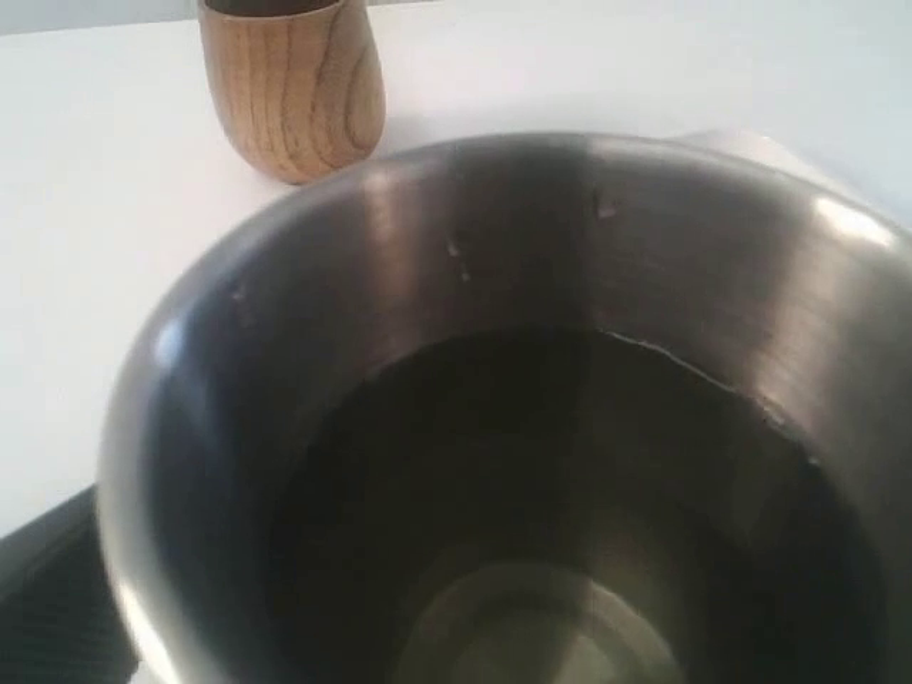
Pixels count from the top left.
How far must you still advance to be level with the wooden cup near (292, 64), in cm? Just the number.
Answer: 19.7
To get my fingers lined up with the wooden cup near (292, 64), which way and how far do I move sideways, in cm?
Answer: left by 6.6
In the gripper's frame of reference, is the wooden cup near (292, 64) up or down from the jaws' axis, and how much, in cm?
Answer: up by 6.5
